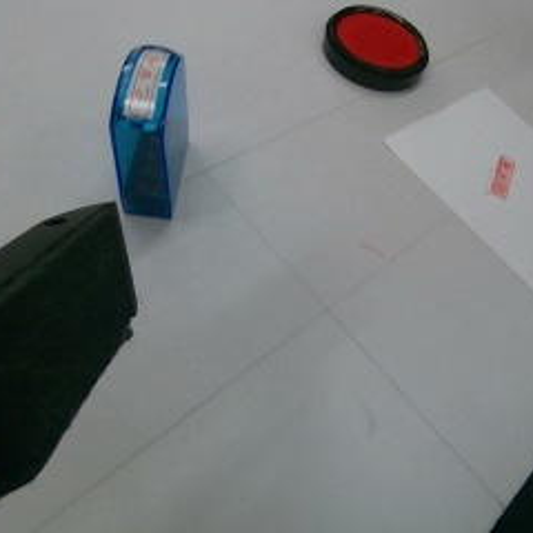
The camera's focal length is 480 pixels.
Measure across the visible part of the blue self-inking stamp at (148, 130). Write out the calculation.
Real span: about 6.9 cm
Endpoints: (148, 45), (148, 216)
Apparent span = 216 - 45 = 171 px
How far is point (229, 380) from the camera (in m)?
0.187
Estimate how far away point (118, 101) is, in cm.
17.3
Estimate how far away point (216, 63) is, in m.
0.277
